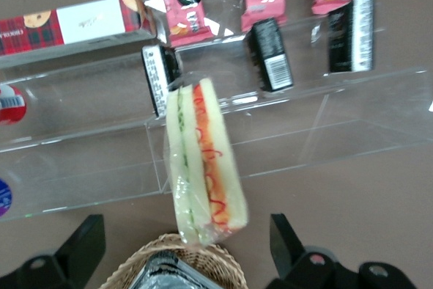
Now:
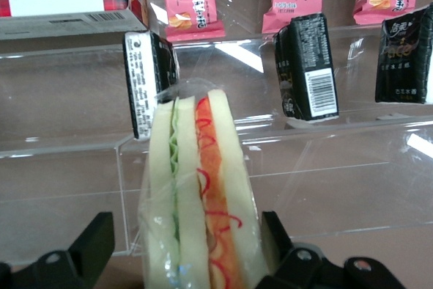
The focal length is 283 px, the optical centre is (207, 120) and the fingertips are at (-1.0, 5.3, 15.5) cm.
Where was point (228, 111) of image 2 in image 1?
[213, 92]
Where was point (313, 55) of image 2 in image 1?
[270, 47]
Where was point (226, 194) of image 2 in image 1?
[212, 139]
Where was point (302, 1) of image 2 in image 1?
[269, 2]
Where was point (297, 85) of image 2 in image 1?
[262, 68]
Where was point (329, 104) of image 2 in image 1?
[285, 79]
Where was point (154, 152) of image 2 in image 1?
[169, 123]
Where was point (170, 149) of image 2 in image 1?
[178, 119]
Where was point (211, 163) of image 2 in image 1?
[202, 123]
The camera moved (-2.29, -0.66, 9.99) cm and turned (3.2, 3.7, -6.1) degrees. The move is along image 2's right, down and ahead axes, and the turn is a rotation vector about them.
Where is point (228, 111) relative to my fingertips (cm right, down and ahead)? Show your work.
In image 1: (213, 92)
Lens distortion: small
With the camera's turn undone = (213, 92) rotated by (-3.2, -3.7, 6.1) degrees = (197, 108)
Disparity in x = 197 − 228 = -31 px
Pixels from centre = 197 − 207 = -10 px
Depth = (focal length × move right − pixels from centre × move ahead) / disparity = (283 × (-2.29) − (-10) × 9.99) / (-31) = (-648.07 − (-99.9)) / (-31) = -548.17 / (-31) = 17.7 cm
Right of the camera = (x − centre x) × depth / focal length = (228 − 207) × 17.7 / 283 = 1.3 cm
Down from the camera = (y − centre y) × depth / focal length = (111 − 120) × 17.7 / 283 = -0.6 cm
Offset = (right, down, depth) − fingertips = (1.3, -0.6, 17.7) − (-1.0, 5.3, 15.5) = (2.3, -5.9, 2.2) cm
Would closing now pinch that exact spot? no
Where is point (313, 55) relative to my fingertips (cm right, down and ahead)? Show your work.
In image 1: (270, 47)
Lens distortion: small
With the camera's turn undone = (270, 47) rotated by (-3.2, -3.7, 6.1) degrees = (257, 70)
Disparity in x = 257 − 313 = -56 px
Pixels from centre = 257 − 207 = 50 px
Depth = (focal length × move right − pixels from centre × move ahead) / disparity = (283 × (-2.29) − 50 × 9.99) / (-56) = (-648.07 − 499.5) / (-56) = -1147.57 / (-56) = 20.5 cm
Right of the camera = (x − centre x) × depth / focal length = (313 − 207) × 20.5 / 283 = 7.7 cm
Down from the camera = (y − centre y) × depth / focal length = (55 − 120) × 20.5 / 283 = -4.7 cm
Offset = (right, down, depth) − fingertips = (7.7, -4.7, 20.5) − (-1.0, 5.3, 15.5) = (8.7, -10.0, 5.0) cm
Would closing now pinch that exact spot? no
